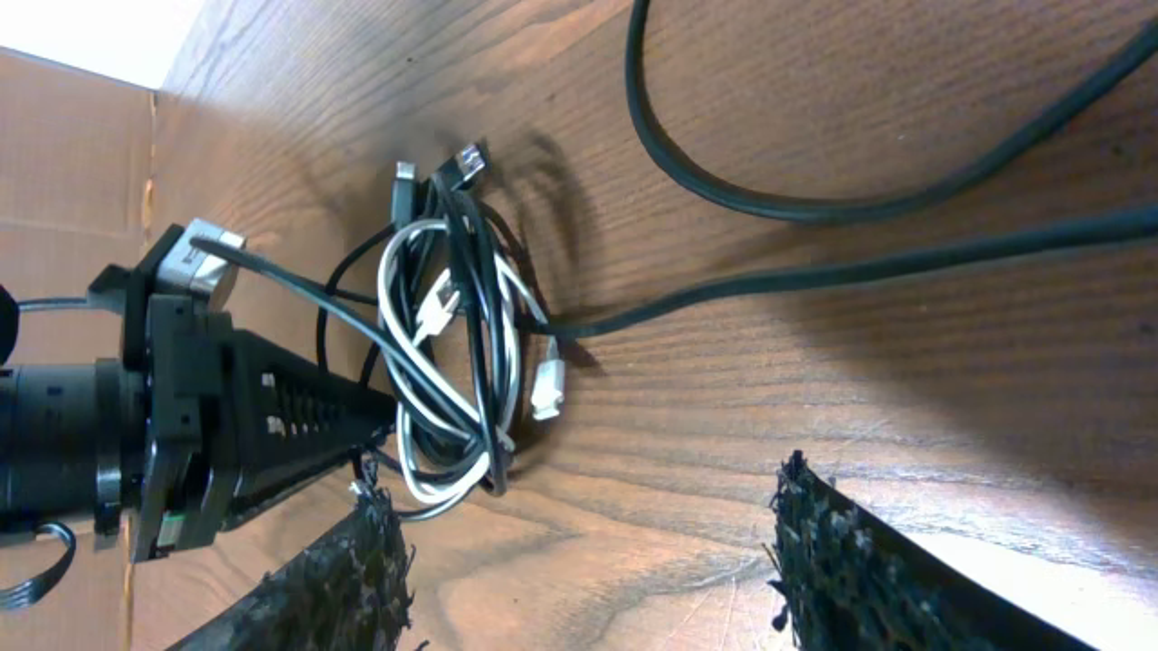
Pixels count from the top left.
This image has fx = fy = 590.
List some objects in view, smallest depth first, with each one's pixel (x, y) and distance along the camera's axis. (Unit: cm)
- black cable: [1133, 225]; 10.9 cm
- black cable: [686, 172]; 17.9 cm
- black cable: [476, 290]; 20.1 cm
- black cable: [485, 241]; 20.4 cm

